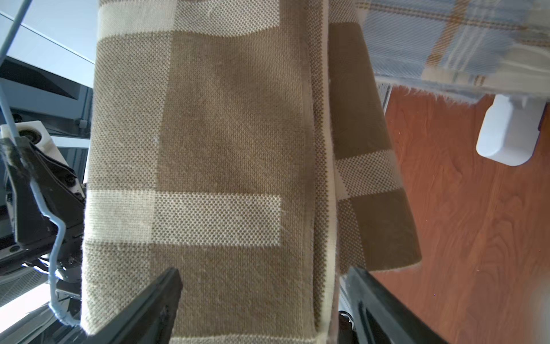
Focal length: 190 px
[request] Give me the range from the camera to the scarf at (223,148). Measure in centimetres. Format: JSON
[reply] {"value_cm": 11.7}
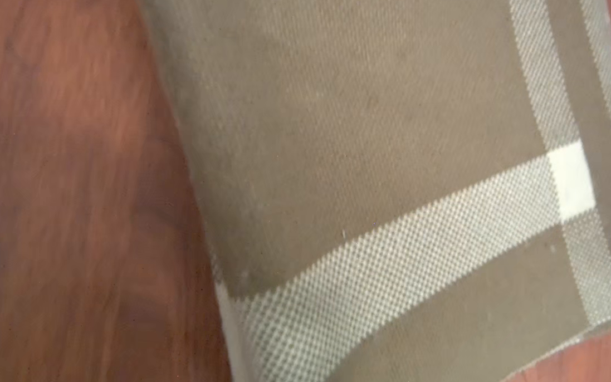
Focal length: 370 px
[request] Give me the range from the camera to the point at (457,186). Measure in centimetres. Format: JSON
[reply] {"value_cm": 14.4}
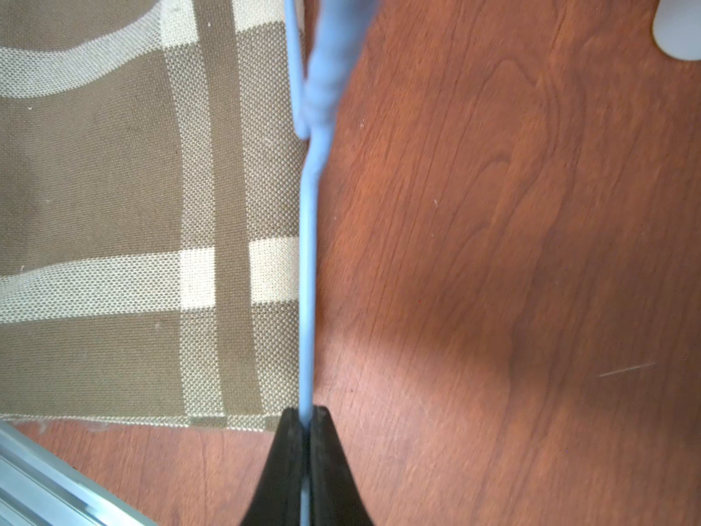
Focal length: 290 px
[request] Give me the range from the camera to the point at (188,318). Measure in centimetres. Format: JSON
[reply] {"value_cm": 16.1}
